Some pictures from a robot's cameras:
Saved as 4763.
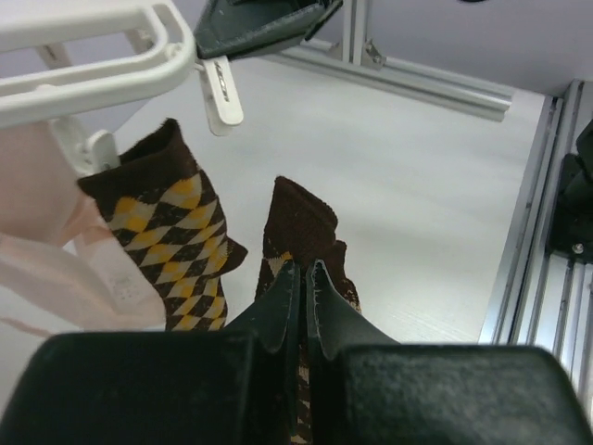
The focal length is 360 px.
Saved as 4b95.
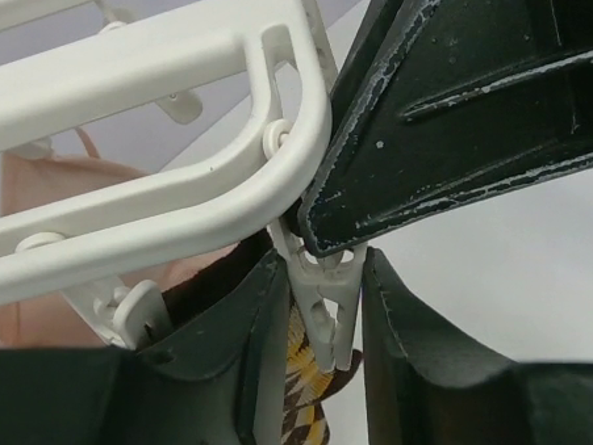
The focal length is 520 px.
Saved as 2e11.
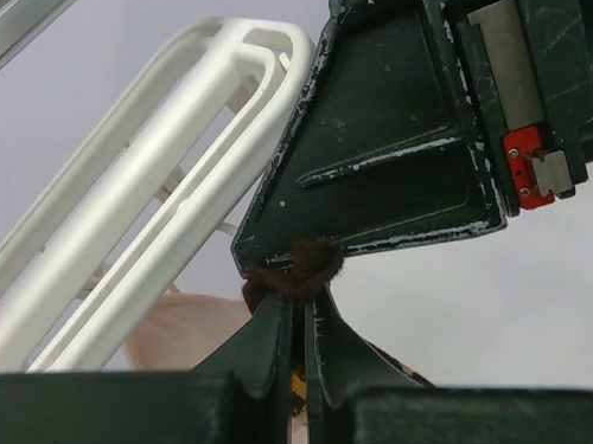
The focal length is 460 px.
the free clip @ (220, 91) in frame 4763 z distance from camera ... 0.203 meters
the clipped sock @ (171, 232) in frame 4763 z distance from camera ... 0.243 meters
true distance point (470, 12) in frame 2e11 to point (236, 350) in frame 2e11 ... 0.087 meters
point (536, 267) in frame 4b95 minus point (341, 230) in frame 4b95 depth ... 0.369 meters
